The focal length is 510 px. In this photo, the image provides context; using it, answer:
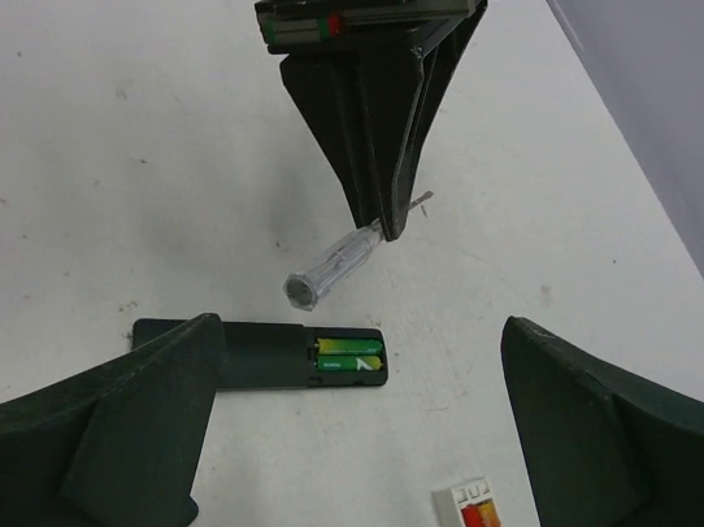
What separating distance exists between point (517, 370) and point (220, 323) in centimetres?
8.5

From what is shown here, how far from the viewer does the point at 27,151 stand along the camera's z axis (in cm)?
29.6

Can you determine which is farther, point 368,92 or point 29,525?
point 368,92

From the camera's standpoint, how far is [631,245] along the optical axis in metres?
0.519

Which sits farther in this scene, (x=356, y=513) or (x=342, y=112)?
(x=356, y=513)

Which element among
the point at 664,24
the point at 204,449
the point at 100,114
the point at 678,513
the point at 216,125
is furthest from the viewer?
the point at 664,24

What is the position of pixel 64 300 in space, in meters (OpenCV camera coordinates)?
(-0.149, 0.019, 0.269)

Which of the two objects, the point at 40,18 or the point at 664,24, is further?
the point at 664,24

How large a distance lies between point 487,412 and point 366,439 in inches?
3.81

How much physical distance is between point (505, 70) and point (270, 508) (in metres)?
0.498

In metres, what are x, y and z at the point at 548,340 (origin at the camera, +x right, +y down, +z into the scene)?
(0.047, 0.018, 0.120)

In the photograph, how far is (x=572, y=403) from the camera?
3.90 inches

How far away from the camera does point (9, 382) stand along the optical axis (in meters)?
0.244

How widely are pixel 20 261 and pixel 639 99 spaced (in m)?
0.689

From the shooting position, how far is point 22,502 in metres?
0.065

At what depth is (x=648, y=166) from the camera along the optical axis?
0.622m

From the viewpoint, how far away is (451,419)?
0.336 m

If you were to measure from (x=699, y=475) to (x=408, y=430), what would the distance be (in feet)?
0.887

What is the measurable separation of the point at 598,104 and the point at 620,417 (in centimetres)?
64.3

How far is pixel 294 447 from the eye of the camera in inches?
11.24

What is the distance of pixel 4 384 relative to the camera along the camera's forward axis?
243 mm

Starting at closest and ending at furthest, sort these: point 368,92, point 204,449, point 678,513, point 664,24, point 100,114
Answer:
point 678,513 < point 368,92 < point 204,449 < point 100,114 < point 664,24

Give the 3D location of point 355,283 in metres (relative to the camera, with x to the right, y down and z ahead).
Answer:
(0.003, 0.014, 0.352)
